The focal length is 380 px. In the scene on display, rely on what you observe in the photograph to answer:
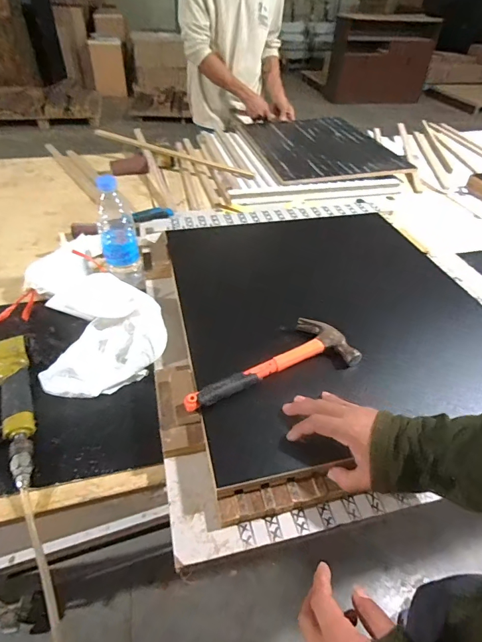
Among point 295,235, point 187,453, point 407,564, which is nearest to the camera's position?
point 187,453

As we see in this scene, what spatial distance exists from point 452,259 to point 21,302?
896 mm

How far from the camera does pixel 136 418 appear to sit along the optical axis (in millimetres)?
542

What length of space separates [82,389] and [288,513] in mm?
327

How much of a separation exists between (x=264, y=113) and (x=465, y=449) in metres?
1.492

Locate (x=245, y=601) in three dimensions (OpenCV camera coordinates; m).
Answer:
(0.012, 0.777, 1.053)

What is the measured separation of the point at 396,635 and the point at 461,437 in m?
0.178

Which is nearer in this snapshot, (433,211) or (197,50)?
(433,211)

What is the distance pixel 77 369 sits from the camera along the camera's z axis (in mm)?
565

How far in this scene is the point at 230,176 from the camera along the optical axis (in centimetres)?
111.8

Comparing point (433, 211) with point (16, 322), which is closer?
point (16, 322)

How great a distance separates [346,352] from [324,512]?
215 millimetres

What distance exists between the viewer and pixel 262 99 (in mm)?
1477

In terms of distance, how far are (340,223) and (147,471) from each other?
26.81 inches

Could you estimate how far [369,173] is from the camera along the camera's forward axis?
1166 millimetres

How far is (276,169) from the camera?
1.161 metres

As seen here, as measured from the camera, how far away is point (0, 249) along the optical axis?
846 mm

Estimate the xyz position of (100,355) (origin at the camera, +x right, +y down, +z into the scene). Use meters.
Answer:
(-0.214, 0.052, 0.581)

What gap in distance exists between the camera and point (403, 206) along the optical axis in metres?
1.083

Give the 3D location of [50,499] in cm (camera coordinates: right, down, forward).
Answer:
(-23.0, 21.5, 45.9)

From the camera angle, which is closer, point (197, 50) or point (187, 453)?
point (187, 453)

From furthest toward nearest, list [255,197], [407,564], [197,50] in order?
1. [197,50]
2. [407,564]
3. [255,197]

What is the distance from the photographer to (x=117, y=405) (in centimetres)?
55.2
